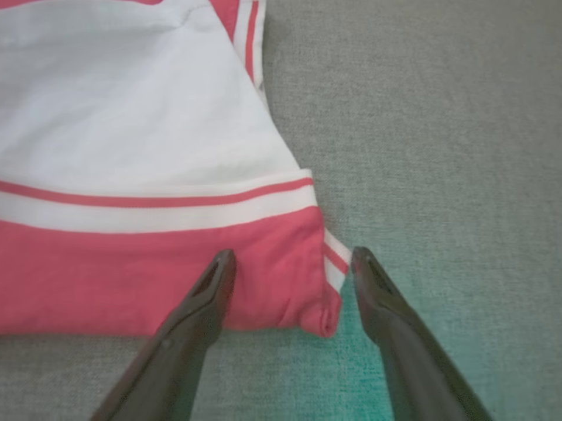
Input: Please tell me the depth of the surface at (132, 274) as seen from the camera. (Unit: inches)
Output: 3.9 in
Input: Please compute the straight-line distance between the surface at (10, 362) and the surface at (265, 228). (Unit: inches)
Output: 4.0 in
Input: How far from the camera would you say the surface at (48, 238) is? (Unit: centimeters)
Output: 10.1 cm
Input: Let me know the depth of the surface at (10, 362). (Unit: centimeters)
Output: 9.6 cm
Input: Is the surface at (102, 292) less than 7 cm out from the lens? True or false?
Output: false
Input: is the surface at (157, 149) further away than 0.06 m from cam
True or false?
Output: true
